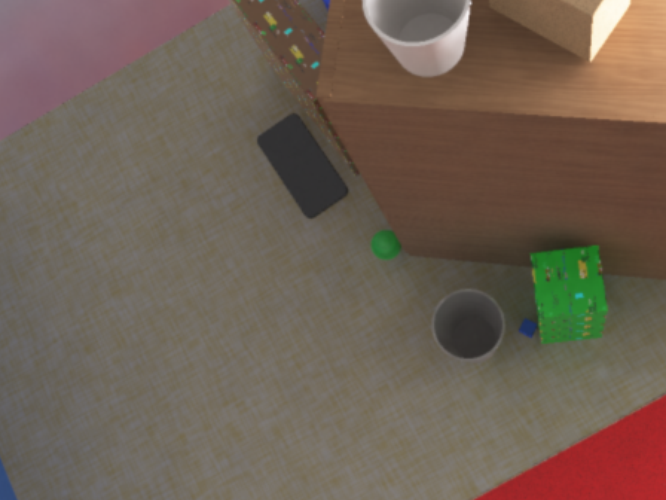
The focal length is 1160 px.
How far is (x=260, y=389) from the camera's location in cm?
152.5

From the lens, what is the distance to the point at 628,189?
109.5cm

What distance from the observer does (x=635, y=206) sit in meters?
1.147

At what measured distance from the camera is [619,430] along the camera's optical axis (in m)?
2.152

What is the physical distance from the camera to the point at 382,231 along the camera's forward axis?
1508 mm

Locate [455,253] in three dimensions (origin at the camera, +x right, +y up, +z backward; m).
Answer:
(0.154, -0.005, -1.476)

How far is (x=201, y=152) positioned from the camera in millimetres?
1616

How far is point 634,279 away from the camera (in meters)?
1.469

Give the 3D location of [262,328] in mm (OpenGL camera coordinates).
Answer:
(-94, -104, -1543)

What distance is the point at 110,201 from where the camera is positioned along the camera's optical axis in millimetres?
1625

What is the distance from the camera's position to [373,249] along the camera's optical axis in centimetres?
150.6

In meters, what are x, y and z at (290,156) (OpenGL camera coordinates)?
(-0.058, 0.127, -1.581)
